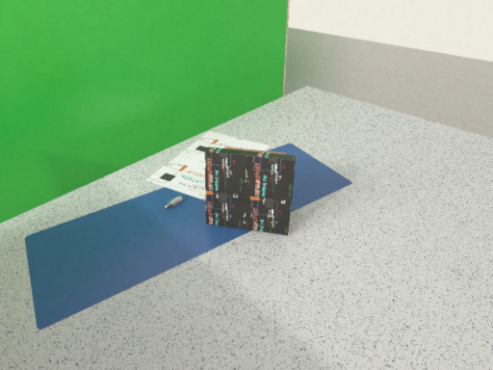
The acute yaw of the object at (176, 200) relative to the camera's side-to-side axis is 49 degrees.
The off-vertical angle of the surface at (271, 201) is 13 degrees.
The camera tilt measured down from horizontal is 36 degrees.
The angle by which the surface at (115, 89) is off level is 90 degrees.
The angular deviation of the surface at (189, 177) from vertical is 90 degrees.
